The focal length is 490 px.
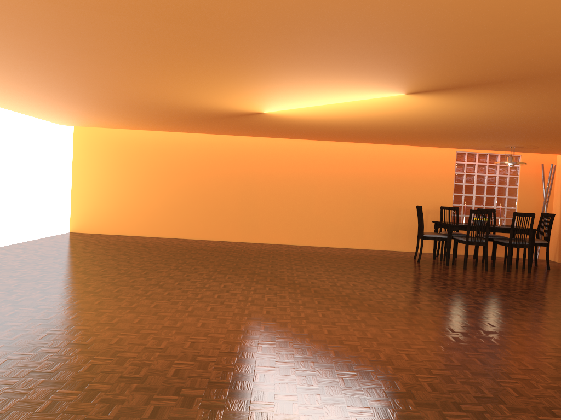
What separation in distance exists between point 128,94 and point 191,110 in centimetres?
88

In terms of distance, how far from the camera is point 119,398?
81.5 inches

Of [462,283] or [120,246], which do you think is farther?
[120,246]

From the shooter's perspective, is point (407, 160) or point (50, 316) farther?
point (407, 160)

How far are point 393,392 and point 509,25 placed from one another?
176 centimetres

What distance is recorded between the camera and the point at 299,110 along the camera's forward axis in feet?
15.8

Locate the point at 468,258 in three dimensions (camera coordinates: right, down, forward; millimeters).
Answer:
(2937, 767, 7605)

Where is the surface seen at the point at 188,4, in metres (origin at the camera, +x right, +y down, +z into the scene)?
(-0.40, -0.90, 2.12)

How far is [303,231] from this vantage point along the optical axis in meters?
8.08

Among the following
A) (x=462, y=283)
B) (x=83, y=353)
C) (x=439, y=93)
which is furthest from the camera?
(x=462, y=283)

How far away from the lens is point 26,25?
255 centimetres

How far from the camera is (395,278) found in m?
5.44

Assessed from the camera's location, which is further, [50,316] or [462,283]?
[462,283]

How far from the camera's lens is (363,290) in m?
4.69

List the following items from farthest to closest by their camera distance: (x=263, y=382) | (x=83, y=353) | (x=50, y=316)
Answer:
(x=50, y=316) > (x=83, y=353) > (x=263, y=382)

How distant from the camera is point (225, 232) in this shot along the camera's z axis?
26.5ft

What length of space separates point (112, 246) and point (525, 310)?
199 inches

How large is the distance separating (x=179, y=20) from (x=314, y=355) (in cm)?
192

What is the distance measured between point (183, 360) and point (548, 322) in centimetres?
291

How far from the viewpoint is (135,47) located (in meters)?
2.85

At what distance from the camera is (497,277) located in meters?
5.93

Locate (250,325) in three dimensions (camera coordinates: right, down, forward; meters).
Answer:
(-0.20, 0.78, 3.27)

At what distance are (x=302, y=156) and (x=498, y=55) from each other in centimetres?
548
